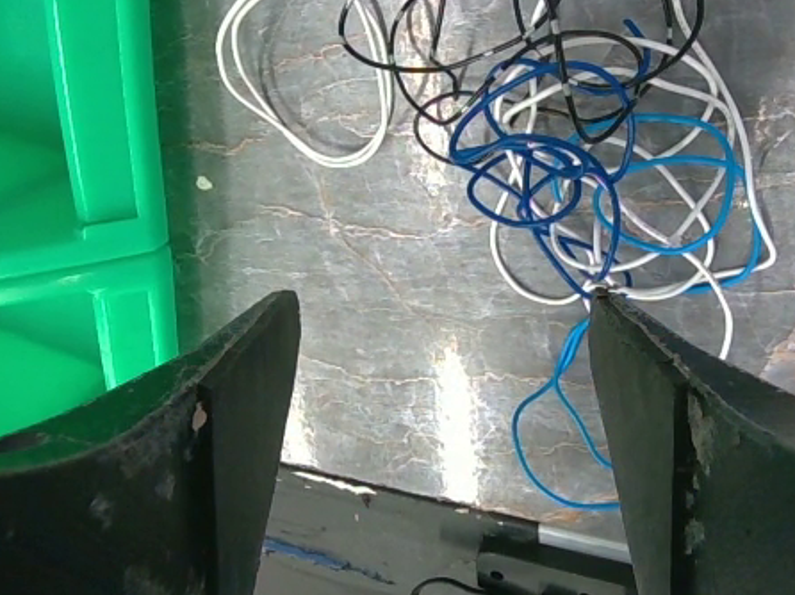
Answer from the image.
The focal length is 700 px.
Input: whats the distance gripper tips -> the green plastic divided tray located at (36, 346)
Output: 29.7 centimetres
